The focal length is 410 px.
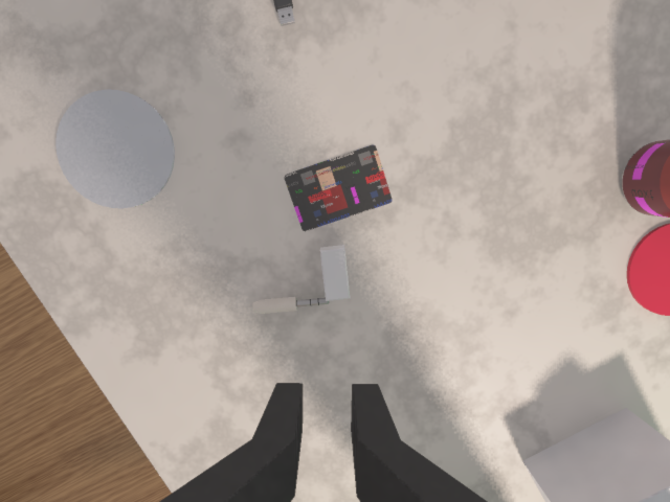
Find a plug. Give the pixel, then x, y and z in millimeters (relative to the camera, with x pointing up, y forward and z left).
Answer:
(285,304), at (-49, 373, 45)

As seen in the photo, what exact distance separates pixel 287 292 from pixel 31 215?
0.238 m

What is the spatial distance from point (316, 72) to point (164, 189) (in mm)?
168

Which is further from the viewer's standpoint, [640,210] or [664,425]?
[664,425]

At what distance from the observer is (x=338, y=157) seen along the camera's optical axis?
0.363m

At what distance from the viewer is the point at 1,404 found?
1.105 metres

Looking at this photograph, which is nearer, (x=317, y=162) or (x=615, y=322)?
(x=317, y=162)

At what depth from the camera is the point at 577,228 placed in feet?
1.238

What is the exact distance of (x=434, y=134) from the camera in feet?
1.187

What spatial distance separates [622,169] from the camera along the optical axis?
0.369 m

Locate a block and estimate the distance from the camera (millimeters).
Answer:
(335, 273), 359 millimeters

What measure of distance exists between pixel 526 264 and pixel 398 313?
0.416 ft

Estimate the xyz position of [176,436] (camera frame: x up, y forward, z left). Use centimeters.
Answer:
(-18.4, 40.7, 15.7)

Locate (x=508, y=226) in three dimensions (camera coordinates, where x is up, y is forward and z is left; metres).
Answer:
(0.023, 0.376, -0.159)

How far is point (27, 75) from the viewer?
0.349 m

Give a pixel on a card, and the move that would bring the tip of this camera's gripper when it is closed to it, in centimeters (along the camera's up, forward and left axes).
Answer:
(338, 187), offset (10.0, 25.4, -0.5)

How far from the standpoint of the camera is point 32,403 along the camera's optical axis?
1.106 metres

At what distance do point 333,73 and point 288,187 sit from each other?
4.12 inches

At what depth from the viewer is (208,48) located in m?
0.348

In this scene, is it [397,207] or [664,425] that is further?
[664,425]
